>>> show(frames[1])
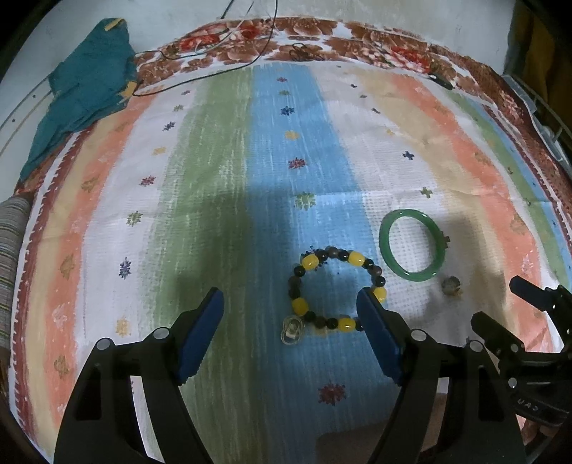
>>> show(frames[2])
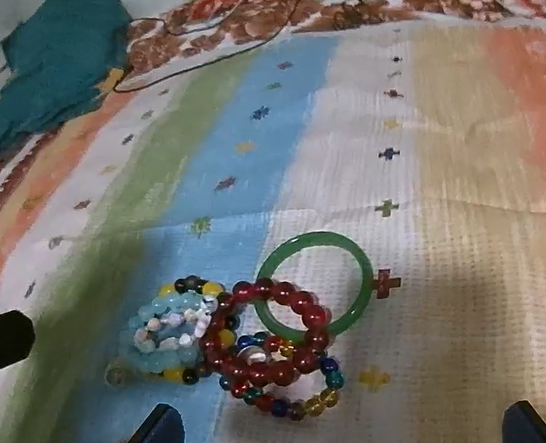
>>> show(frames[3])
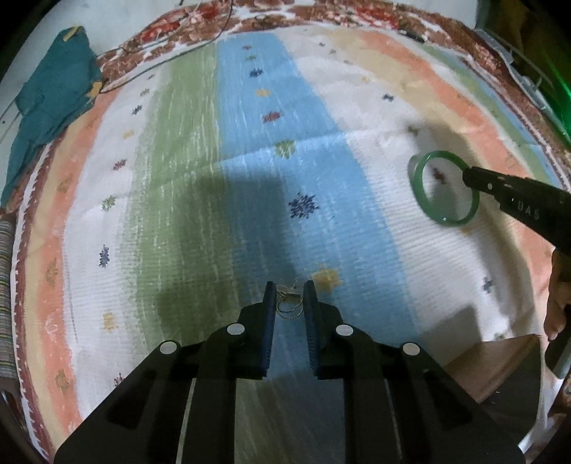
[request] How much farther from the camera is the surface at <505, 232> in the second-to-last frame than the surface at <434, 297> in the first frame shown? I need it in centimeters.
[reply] 4.8 cm
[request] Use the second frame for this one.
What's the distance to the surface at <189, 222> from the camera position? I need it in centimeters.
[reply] 32.6 cm
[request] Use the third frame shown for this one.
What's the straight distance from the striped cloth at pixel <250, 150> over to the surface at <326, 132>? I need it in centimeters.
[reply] 7.4 cm
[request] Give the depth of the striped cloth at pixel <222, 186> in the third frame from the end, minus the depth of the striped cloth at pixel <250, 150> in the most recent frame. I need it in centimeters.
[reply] 3.6 cm
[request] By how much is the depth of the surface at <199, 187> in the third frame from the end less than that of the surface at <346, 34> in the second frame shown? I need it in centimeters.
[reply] 32.8 cm
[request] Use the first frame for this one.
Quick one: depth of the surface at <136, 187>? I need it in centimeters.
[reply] 22.2 cm
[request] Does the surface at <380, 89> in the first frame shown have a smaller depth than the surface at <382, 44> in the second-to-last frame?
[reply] yes
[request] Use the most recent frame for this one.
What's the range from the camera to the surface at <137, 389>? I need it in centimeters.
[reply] 4.1 cm
